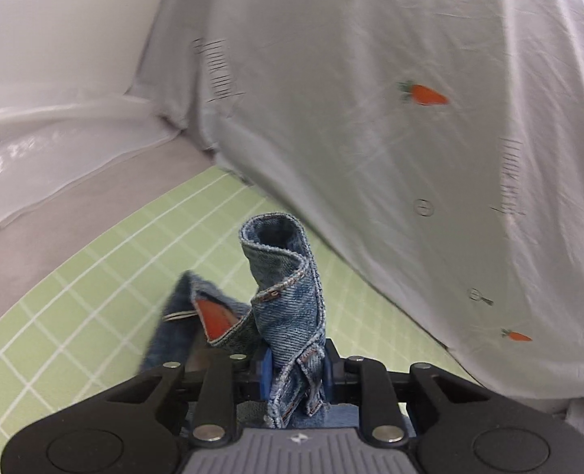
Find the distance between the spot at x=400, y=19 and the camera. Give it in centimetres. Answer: Roughly 32.4 cm.
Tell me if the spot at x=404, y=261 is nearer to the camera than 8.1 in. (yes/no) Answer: No.
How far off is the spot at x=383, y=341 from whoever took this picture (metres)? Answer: Roughly 0.437 m.
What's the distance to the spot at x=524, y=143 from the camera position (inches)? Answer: Roughly 12.5 in.
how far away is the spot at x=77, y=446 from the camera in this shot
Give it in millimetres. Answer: Roughly 40 mm.
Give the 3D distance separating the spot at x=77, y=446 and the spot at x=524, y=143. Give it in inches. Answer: Roughly 19.6 in.
